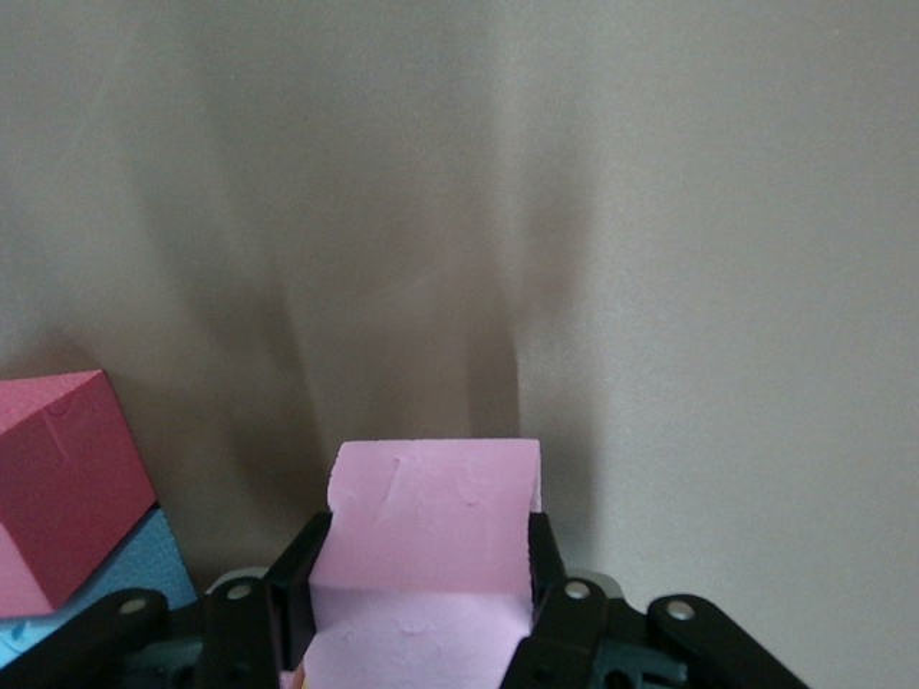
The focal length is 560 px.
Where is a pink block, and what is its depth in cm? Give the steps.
Location: (75, 484)
Endpoints: (77, 373), (77, 587)
Apparent size = 587 - 373 = 214 px
Physical size: about 7.3 cm
Distance = focal length * physical size / apparent size = 560 * 7.3 / 214 = 19.1 cm
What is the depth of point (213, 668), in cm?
8.5
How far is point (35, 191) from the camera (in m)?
0.181
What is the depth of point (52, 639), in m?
0.097
